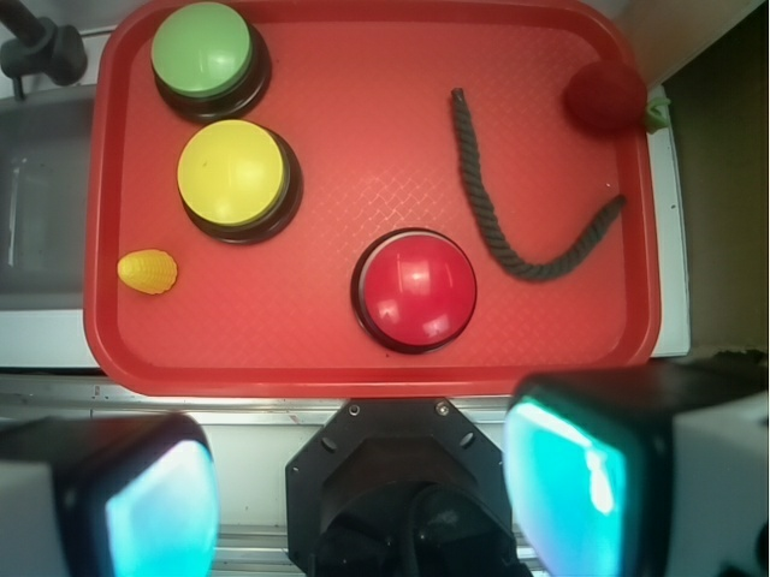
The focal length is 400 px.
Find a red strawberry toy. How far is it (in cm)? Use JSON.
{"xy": [605, 96], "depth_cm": 26.6}
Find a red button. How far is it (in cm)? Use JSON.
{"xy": [413, 291], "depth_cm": 24.9}
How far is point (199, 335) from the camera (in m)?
0.278
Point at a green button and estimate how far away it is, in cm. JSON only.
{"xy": [202, 49], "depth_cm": 25.7}
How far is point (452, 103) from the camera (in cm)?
29.1
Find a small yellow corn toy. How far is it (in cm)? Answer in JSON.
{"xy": [146, 273], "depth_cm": 24.8}
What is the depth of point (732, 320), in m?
0.264
